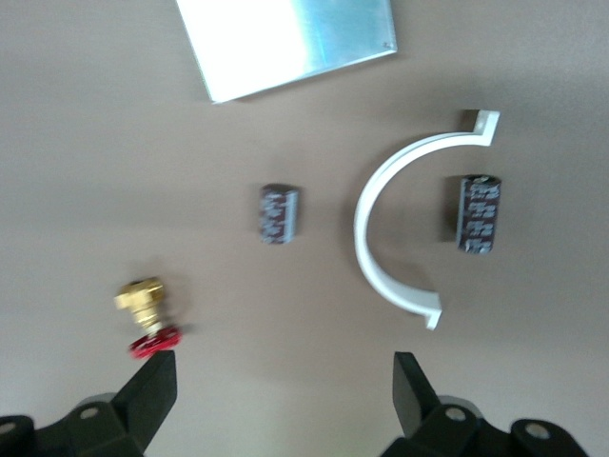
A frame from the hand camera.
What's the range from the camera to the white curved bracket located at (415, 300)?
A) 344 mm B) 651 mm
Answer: A)
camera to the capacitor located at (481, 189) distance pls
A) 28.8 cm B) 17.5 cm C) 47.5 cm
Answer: A)
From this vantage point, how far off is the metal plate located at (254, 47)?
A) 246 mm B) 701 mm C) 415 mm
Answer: A)
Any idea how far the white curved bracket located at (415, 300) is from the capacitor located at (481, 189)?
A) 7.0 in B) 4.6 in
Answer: B)
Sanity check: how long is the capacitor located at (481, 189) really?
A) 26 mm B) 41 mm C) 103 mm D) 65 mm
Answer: D)
